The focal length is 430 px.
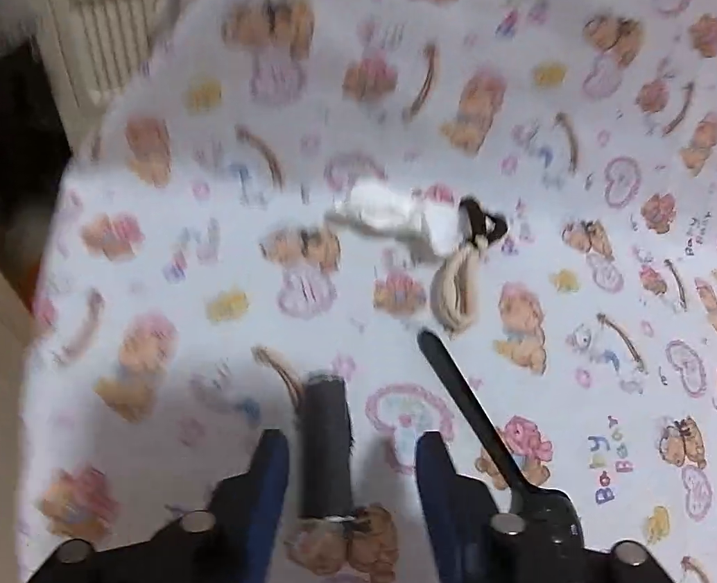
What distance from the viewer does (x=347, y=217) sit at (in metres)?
0.201

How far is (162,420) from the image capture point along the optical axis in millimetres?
141

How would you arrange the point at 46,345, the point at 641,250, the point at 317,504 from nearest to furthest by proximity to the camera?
the point at 317,504 < the point at 46,345 < the point at 641,250

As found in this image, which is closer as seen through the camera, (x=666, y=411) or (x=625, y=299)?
(x=666, y=411)

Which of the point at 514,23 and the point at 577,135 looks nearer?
the point at 514,23

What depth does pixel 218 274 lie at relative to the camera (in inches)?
7.29

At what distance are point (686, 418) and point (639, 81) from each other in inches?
7.18

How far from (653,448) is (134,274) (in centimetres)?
25.5

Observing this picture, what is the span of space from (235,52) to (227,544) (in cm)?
17.5

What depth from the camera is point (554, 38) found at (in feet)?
0.546

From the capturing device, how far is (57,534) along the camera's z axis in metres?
0.106

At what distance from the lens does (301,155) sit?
0.670 feet

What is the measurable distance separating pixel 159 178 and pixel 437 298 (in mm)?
157

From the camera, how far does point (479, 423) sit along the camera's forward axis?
0.500 feet

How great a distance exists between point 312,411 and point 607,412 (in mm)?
131

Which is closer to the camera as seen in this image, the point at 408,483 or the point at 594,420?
the point at 408,483

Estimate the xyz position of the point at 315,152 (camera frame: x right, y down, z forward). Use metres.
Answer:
(-0.021, -0.069, 0.203)

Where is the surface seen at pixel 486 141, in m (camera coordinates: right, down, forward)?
(0.068, -0.081, 0.210)

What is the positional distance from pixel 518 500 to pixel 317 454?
2.97 inches

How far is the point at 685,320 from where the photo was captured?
20.4cm

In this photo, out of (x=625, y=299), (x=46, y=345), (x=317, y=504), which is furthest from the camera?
(x=625, y=299)

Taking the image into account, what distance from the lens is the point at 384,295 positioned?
18.8 centimetres

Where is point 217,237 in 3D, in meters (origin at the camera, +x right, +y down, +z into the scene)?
(-0.068, -0.027, 0.199)
